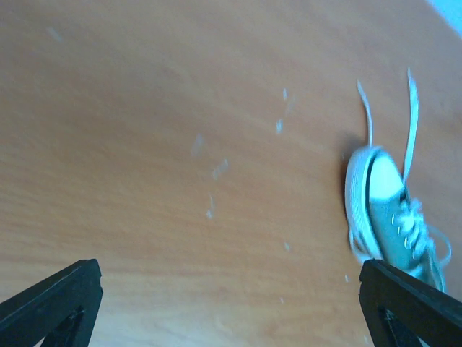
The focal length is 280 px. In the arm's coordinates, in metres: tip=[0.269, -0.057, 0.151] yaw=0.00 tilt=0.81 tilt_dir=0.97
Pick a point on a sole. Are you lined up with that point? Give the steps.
Sole: pixel (362, 159)
Where the gripper would land if lowered straight down: (138, 253)
Error right in the image ~ 0.223 m
Error up in the image ~ 0.093 m
Image right, in the arm's axes = (cos(yaw), sin(yaw)) = (cos(0.00), sin(0.00)) = (1.000, 0.000)
Image up, in the arm's axes = (-sin(yaw), cos(yaw)) = (0.000, 1.000)
Move = error right * image right + error up * image up = 0.223 * (1.000, 0.000) + 0.093 * (0.000, 1.000) = (0.223, 0.093) m
Target = tip + move = (0.269, -0.057) + (0.223, 0.093) = (0.492, 0.036) m
Length of the move = sqrt(0.223**2 + 0.093**2) = 0.242 m
Lined up (within 0.02 m)? 0.242 >= 0.02, so no
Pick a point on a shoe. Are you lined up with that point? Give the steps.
Shoe: pixel (388, 228)
Where the gripper would land if lowered straight down: (138, 253)
Error right in the image ~ 0.250 m
Error up in the image ~ 0.020 m
Image right, in the arm's axes = (cos(yaw), sin(yaw)) = (cos(0.00), sin(0.00)) = (1.000, 0.000)
Image up, in the arm's axes = (-sin(yaw), cos(yaw)) = (0.000, 1.000)
Move = error right * image right + error up * image up = 0.250 * (1.000, 0.000) + 0.020 * (0.000, 1.000) = (0.250, 0.020) m
Target = tip + move = (0.269, -0.057) + (0.250, 0.020) = (0.519, -0.037) m
Length of the move = sqrt(0.250**2 + 0.020**2) = 0.251 m
Lined up (within 0.02 m)? 0.251 >= 0.02, so no
